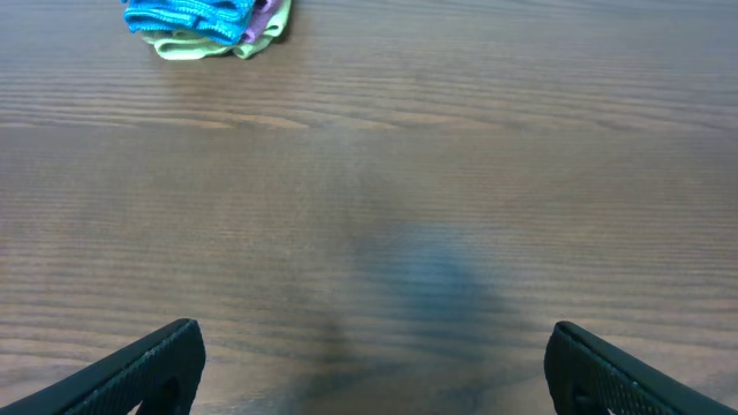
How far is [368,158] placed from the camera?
283mm

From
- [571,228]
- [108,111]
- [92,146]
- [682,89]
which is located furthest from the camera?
[682,89]

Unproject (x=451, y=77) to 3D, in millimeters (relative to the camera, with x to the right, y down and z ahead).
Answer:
(75, -121, 347)

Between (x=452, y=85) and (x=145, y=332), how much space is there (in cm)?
29.9

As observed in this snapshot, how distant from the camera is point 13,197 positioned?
25.3 centimetres

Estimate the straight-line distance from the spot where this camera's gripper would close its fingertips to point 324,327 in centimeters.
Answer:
11.9

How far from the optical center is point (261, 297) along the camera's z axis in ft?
0.708

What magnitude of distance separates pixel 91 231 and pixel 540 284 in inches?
11.19

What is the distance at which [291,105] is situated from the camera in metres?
0.318

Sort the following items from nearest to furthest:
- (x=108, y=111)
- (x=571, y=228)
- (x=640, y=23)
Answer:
(x=571, y=228) → (x=108, y=111) → (x=640, y=23)

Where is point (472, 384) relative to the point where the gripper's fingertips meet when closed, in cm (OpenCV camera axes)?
(5.3, 5.7, 9.6)

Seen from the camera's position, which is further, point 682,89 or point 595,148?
point 682,89

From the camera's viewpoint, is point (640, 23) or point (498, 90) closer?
point (498, 90)

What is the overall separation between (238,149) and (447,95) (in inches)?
7.25

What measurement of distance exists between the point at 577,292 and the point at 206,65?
1.172 ft

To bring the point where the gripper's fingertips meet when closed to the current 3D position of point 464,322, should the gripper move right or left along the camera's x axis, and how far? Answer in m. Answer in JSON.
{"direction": "right", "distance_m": 0.053}

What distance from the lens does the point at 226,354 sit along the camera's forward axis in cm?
19.7

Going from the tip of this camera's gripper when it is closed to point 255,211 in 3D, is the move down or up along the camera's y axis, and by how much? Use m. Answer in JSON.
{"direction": "up", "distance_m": 0.031}

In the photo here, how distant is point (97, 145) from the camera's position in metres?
0.285

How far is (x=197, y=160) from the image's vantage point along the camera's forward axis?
0.278m

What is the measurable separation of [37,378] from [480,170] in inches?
11.40

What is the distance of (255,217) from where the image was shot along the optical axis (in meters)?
0.249

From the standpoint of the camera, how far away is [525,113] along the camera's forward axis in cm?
31.9

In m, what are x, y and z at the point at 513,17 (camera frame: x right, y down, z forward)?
(0.161, -0.214, 0.419)

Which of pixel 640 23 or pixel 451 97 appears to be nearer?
pixel 451 97

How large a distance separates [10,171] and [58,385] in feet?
0.979

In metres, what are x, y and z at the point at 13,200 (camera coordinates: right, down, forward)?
(-0.244, -0.005, 0.253)
